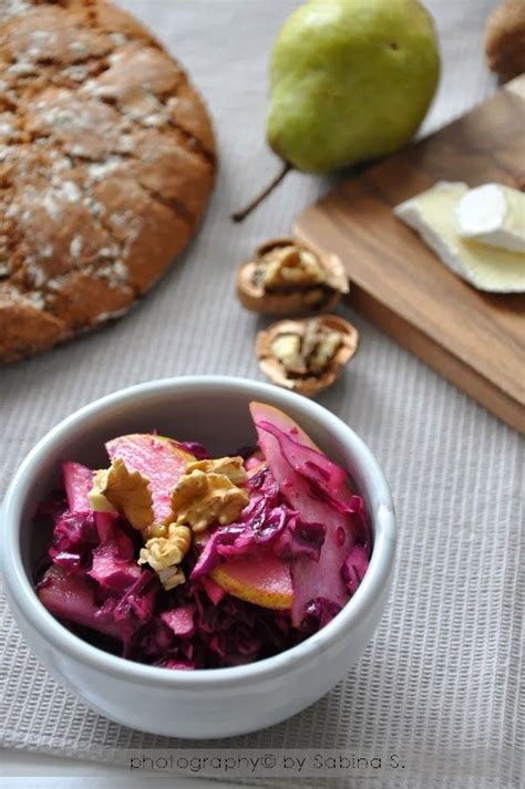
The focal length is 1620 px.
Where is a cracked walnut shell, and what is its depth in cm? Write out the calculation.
Pixel: (290, 279)
Edges: (237, 280), (347, 278)
Size in pixels = sqrt((347 - 237)^2 + (280 - 278)^2) = 110 px
Physical size ≈ 3.9 cm
Depth = focal length * physical size / size in pixels = 1620 * 3.9 / 110 = 57.4 cm
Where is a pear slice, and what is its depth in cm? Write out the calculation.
Pixel: (310, 507)
Edges: (281, 412), (337, 604)
Size in pixels = sqrt((337 - 281)^2 + (604 - 412)^2) = 200 px
Physical size ≈ 5.5 cm
Depth = focal length * physical size / size in pixels = 1620 * 5.5 / 200 = 44.5 cm
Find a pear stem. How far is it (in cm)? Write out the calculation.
Pixel: (263, 194)
Edges: (234, 221), (290, 165)
Size in pixels = sqrt((290 - 234)^2 + (221 - 165)^2) = 79 px
Physical size ≈ 3.1 cm
Depth = focal length * physical size / size in pixels = 1620 * 3.1 / 79 = 63.6 cm
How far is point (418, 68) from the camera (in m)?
0.612
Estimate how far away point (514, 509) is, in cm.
52.6
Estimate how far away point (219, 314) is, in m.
0.593
